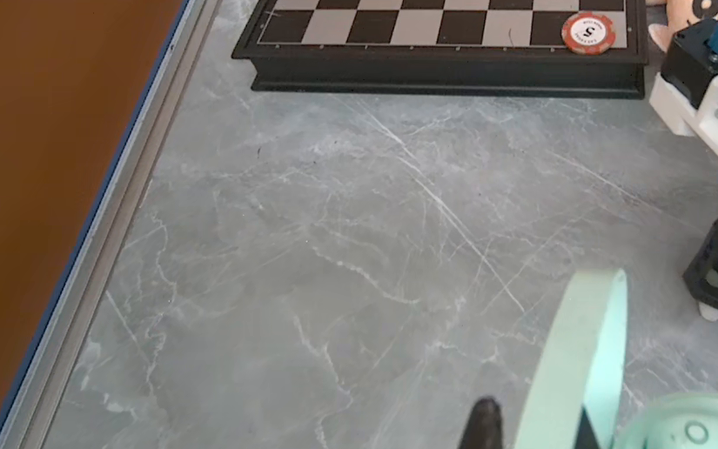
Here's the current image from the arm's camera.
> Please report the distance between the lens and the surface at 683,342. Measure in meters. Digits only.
0.318
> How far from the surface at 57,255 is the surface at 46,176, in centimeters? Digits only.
5.3
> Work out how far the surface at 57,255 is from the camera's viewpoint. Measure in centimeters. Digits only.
50.0
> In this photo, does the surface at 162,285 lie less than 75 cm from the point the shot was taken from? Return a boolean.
true
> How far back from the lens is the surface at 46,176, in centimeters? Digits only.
49.2
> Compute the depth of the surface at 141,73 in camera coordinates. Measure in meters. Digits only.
0.590
